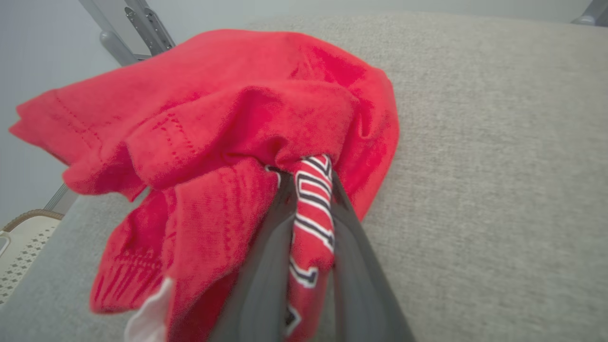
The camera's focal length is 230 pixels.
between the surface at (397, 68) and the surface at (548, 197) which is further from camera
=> The surface at (397, 68) is the more distant one.
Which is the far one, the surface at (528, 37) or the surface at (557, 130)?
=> The surface at (528, 37) is further.
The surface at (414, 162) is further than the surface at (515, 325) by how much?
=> Approximately 38 millimeters.
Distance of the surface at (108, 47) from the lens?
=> The surface at (108, 47) sits about 554 millimeters away.
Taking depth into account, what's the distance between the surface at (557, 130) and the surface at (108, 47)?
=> I get 807 millimeters.
